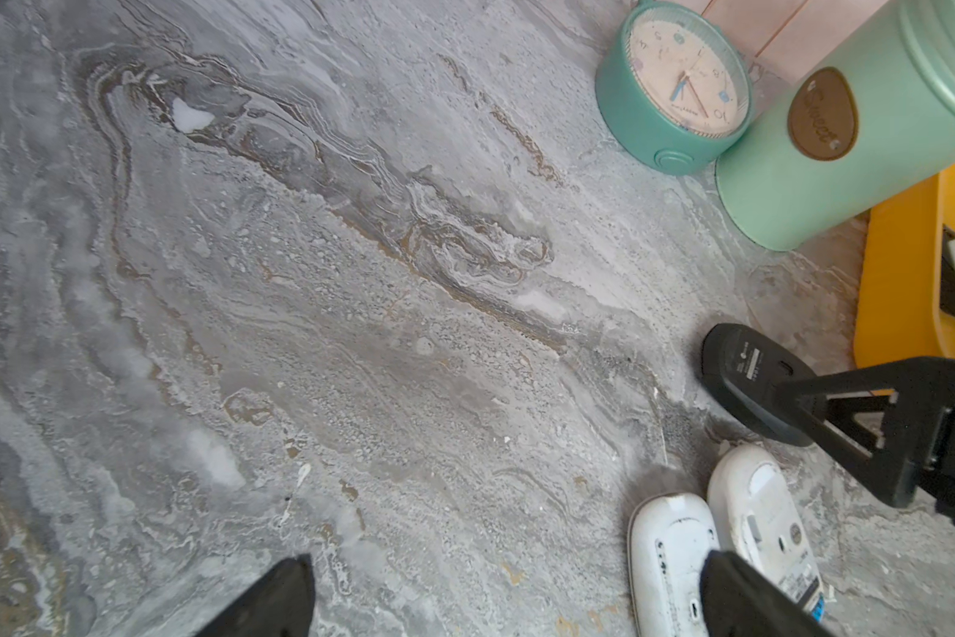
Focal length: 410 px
State the lateral offset of the green clock with respect to the gripper tips. Tell me briefly. Answer: Close to 123 millimetres right.
Forward distance along the gripper's axis, fingertips to the green clock? Tell me briefly. Answer: Looks like 281 millimetres.
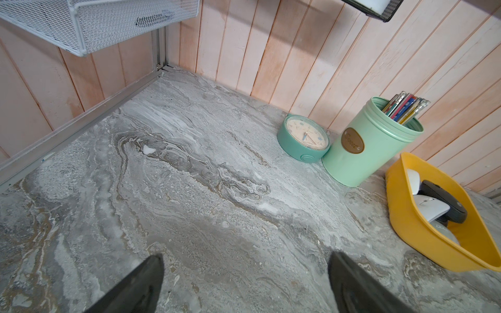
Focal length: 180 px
State the lateral offset of the green clock with respect to the gripper tips. Tell me briefly. Answer: Close to 131 millimetres right.
Forward distance along the gripper's axis, fingertips to the green clock? Tell me briefly. Answer: Looks like 315 millimetres.
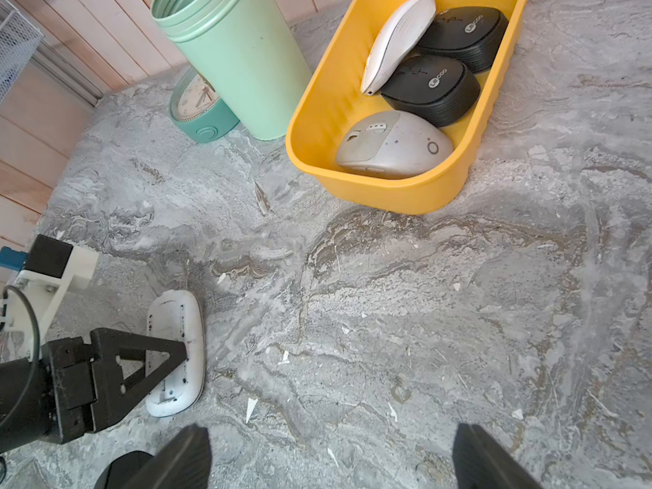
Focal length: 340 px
State the lateral offset of the slim white mouse at pixel (406, 26) with respect to the gripper tips. Tell me briefly. Answer: Close to 67 millimetres right.
Forward distance along the gripper's axis, fingertips to the slim white mouse at pixel (406, 26)? Tell me briefly. Answer: Looks like 324 millimetres.
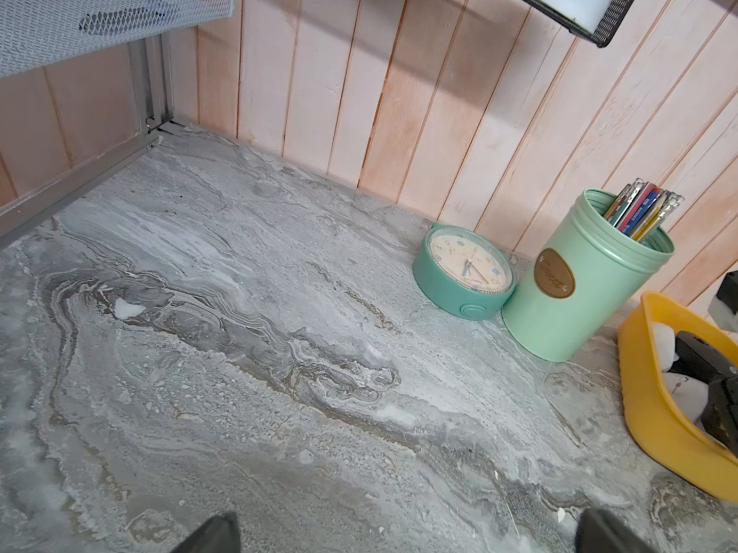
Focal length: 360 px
State the lateral offset of the green clock with respect to the gripper tips. Tell me briefly. Answer: Close to 62 millimetres right.
Forward distance along the gripper's axis, fingertips to the green clock? Tell me briefly. Answer: Looks like 336 millimetres.
